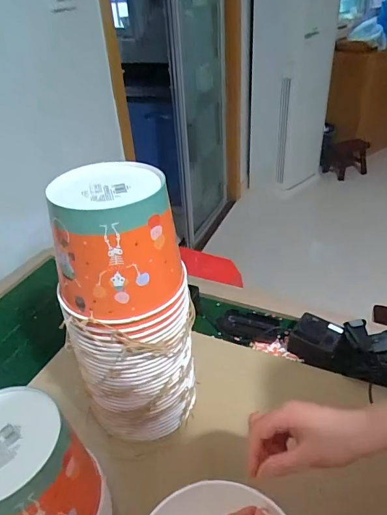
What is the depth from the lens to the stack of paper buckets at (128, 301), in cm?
53.7
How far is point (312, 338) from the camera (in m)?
0.690
